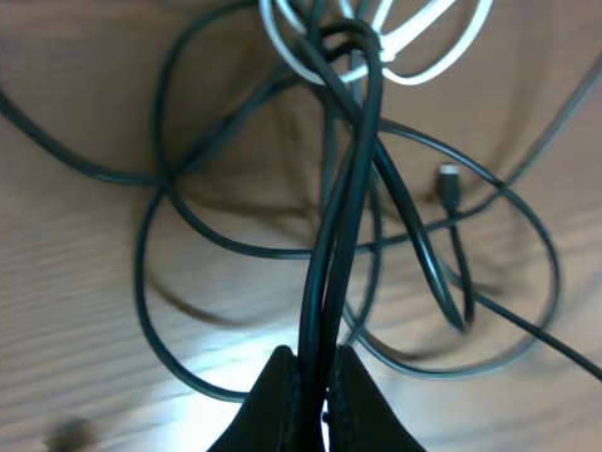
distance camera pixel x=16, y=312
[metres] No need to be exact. ~0.18 metres
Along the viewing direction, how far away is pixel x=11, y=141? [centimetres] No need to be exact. ~18 centimetres
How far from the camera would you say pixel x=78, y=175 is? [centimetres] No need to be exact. ~19 centimetres
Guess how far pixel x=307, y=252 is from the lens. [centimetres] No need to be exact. ~20 centimetres
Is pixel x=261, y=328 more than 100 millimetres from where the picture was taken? yes
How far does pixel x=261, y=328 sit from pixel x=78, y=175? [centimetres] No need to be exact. ~11 centimetres
